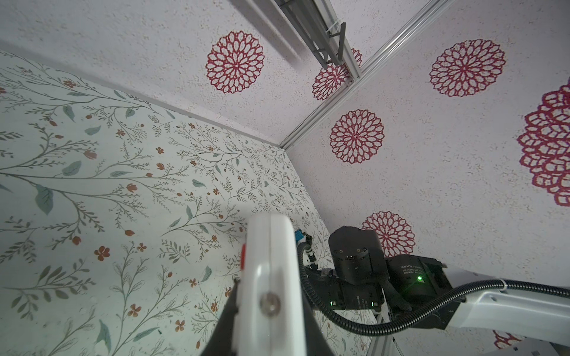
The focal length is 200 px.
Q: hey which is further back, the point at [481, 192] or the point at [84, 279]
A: the point at [481, 192]
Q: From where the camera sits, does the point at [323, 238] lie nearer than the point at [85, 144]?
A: no
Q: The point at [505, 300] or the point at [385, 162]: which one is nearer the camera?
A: the point at [505, 300]
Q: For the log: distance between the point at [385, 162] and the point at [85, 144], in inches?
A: 33.2 inches
